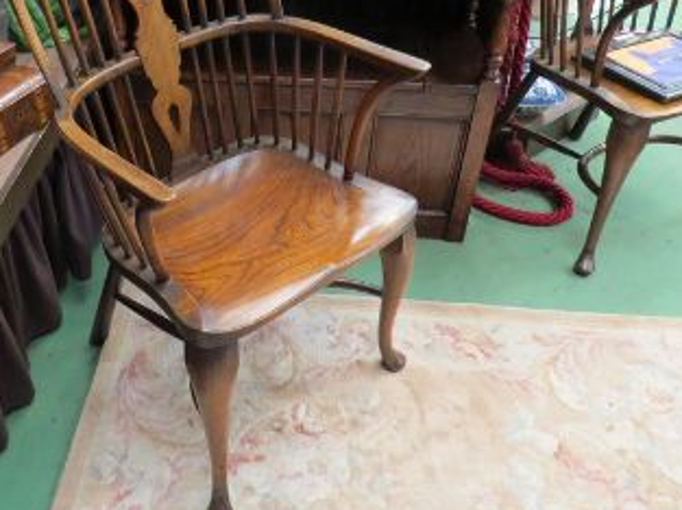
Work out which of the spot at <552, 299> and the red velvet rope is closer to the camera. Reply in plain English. Between the spot at <552, 299> and the red velvet rope, the lens is nearest to the spot at <552, 299>.
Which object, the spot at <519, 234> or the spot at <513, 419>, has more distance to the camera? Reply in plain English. Of the spot at <519, 234> and the spot at <513, 419>, the one with the larger depth is the spot at <519, 234>.
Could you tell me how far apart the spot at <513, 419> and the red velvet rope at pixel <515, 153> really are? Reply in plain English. The spot at <513, 419> and the red velvet rope at pixel <515, 153> are 75 cm apart.
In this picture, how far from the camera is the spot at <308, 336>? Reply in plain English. The estimated depth of the spot at <308, 336> from the camera is 177 cm.
